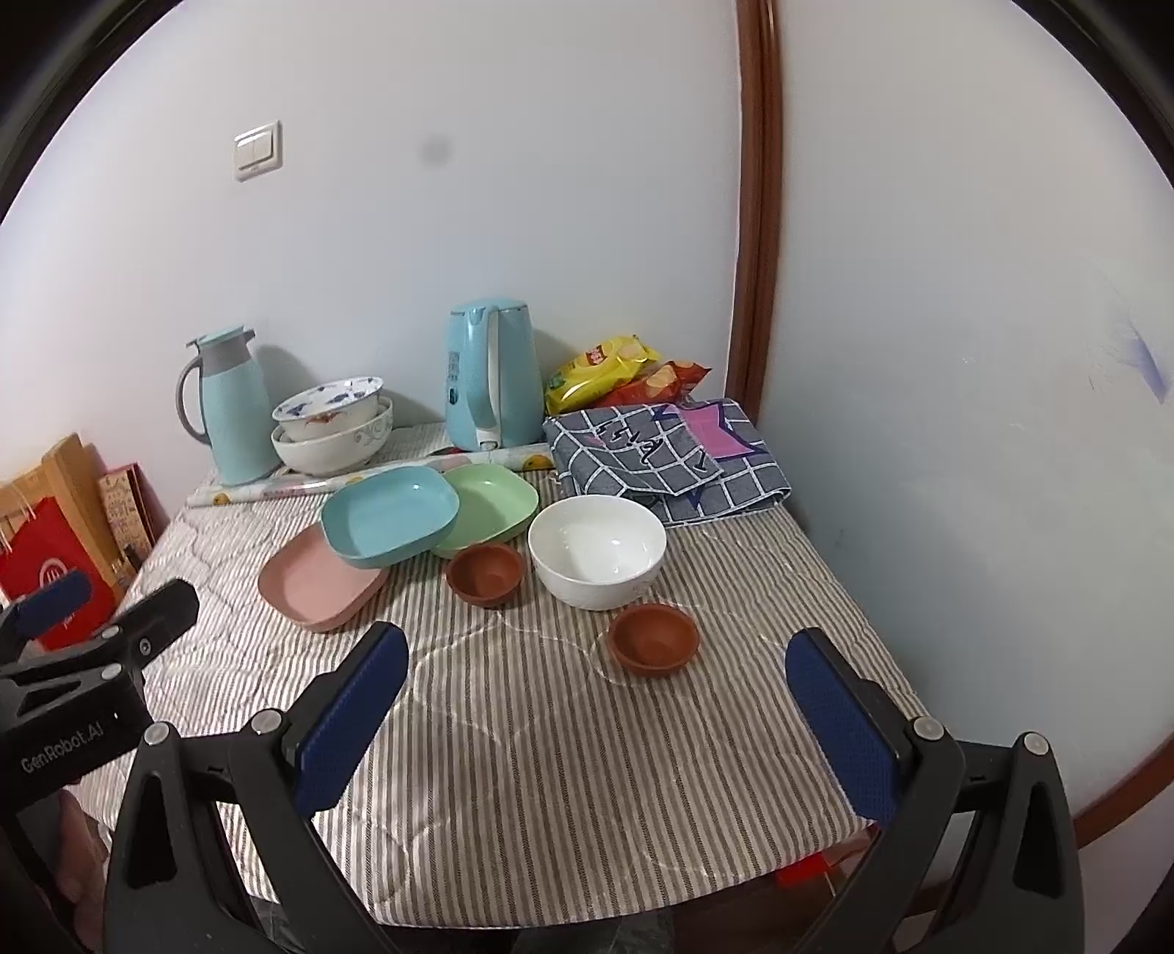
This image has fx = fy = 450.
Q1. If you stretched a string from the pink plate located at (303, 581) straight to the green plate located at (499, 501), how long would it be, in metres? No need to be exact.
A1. 0.25 m.

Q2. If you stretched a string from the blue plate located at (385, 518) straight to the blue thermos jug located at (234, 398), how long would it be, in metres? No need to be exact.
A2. 0.36 m.

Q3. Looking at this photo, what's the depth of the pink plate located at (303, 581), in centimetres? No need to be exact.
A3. 41 cm.

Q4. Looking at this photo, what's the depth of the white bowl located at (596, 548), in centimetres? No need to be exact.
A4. 44 cm.

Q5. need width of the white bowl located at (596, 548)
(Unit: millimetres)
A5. 118 mm.

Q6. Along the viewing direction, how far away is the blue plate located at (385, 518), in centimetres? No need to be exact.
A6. 45 cm.

